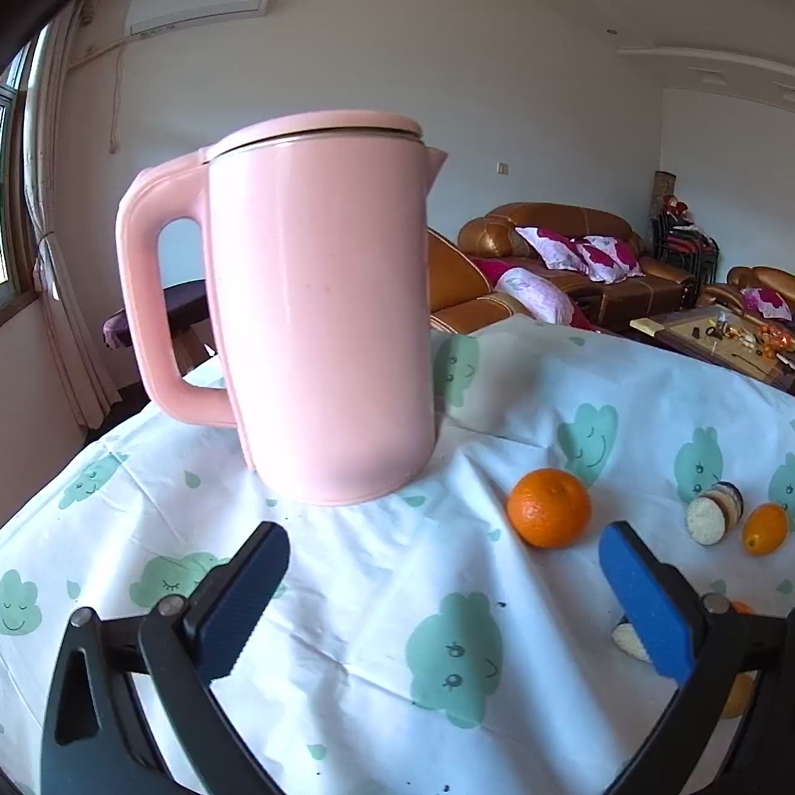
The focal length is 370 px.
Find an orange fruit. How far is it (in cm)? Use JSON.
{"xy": [550, 501], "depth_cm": 18.3}
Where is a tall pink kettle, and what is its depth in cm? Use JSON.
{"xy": [309, 208], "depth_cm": 13.3}
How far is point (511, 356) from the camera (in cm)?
27.3
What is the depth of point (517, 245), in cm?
216.5
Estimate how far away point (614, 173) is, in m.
2.835
